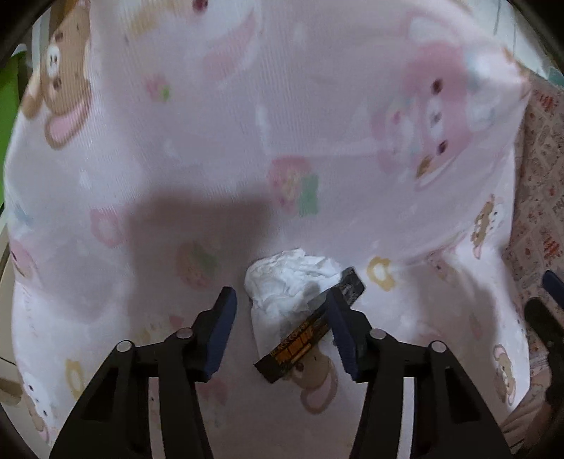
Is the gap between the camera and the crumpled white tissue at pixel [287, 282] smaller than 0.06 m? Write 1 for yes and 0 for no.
0
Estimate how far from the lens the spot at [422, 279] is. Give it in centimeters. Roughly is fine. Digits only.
17
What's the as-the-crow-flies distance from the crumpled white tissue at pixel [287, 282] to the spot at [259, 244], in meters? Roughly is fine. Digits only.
0.03
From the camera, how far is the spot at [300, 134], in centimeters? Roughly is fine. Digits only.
8
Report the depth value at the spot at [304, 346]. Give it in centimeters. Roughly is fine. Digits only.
12
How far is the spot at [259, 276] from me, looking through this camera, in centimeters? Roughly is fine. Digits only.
13
